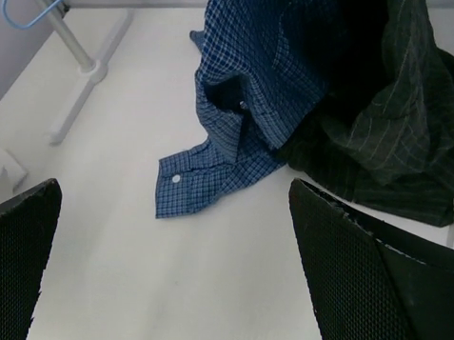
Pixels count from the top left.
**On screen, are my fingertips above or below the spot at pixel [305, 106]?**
Below

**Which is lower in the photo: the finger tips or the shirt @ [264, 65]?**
The finger tips

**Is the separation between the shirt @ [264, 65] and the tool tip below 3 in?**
No

